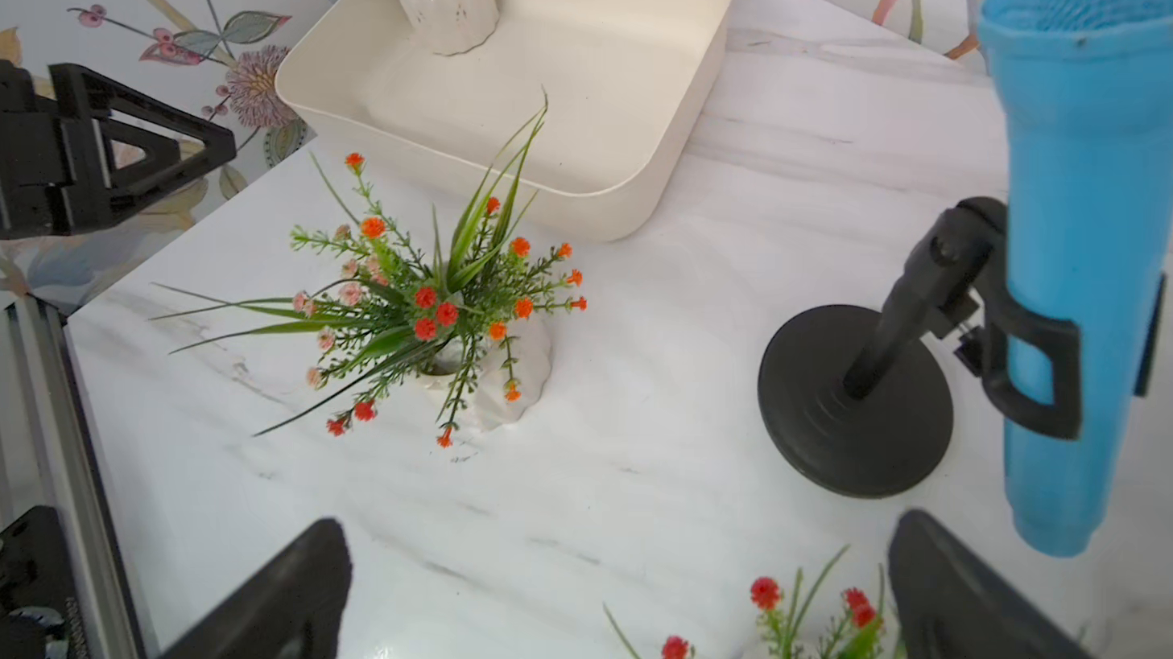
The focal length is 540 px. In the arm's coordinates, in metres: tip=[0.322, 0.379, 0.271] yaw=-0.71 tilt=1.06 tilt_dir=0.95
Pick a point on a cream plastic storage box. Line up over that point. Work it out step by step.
Cream plastic storage box: at (609, 198)
Spot straight below the gripper: (679, 619)
Error right in the picture ≈ -0.029 m
Error up in the picture ≈ 0.221 m
Picture right, in the arm's axes = (cos(yaw), sin(yaw)) = (cos(-0.71), sin(-0.71)) = (0.758, -0.652)
Picture up, in the arm's axes = (-sin(yaw), cos(yaw)) = (0.652, 0.758)
Move = error right × picture right + error up × picture up = -0.029 × (0.758, -0.652) + 0.221 × (0.652, 0.758) = (0.122, 0.186) m
Target = tip + move = (0.322, 0.379) + (0.122, 0.186) = (0.444, 0.565) m
Distance to move = √(0.122² + 0.186²) = 0.222 m
Already lined up (within 0.02 m)? 0.222 ≥ 0.02, so no
